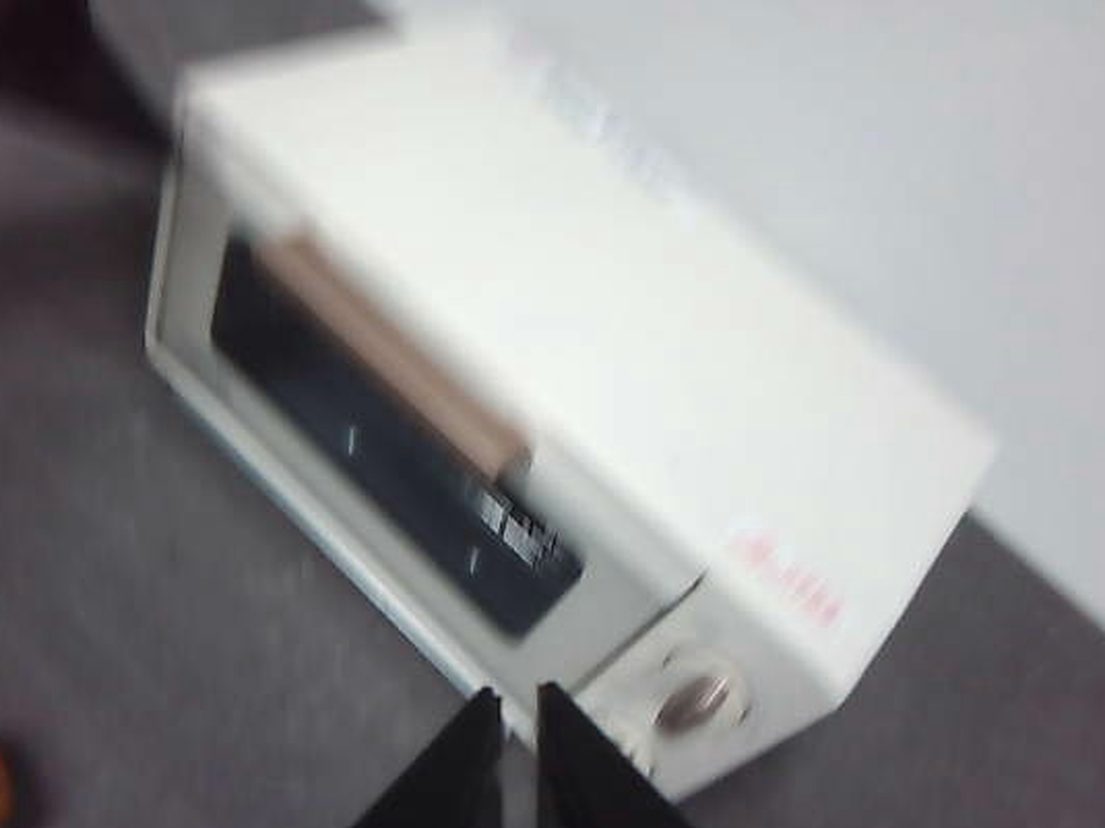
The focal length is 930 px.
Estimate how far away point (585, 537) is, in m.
0.36
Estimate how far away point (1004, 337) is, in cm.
67.9
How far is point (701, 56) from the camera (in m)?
0.71
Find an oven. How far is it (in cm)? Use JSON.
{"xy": [664, 372], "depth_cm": 38.9}
